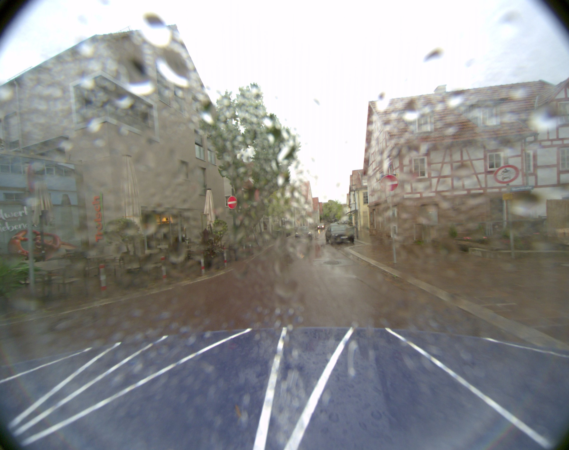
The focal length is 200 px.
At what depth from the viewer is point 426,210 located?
38.4 ft

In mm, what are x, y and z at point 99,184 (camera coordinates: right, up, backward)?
(-9563, 2190, -10272)

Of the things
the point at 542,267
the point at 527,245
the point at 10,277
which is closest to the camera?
the point at 10,277

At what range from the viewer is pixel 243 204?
46.8 ft

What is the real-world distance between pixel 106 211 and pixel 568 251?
18.3 metres

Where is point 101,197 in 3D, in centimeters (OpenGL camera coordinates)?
(-941, 153, -1025)

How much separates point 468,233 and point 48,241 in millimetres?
21850

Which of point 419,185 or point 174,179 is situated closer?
point 419,185

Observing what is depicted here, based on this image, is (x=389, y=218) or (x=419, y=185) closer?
(x=419, y=185)

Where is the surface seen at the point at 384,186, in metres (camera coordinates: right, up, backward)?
(3.41, 1.41, -6.92)

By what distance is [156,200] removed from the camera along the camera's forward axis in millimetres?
12398

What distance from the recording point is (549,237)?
651cm

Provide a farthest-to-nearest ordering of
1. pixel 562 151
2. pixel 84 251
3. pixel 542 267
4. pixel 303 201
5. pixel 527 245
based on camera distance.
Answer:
1. pixel 303 201
2. pixel 562 151
3. pixel 84 251
4. pixel 527 245
5. pixel 542 267

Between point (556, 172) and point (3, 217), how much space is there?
2846 cm

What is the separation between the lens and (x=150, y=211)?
39.3 ft

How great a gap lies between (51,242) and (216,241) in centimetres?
902

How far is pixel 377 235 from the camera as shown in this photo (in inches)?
687

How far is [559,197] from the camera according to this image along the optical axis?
38.9 ft

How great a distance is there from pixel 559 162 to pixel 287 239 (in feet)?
65.6

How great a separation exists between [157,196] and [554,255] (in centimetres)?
1767

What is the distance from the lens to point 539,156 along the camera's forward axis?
11.9 metres

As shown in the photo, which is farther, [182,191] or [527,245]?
[182,191]

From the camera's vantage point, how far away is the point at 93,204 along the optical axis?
34.1 feet
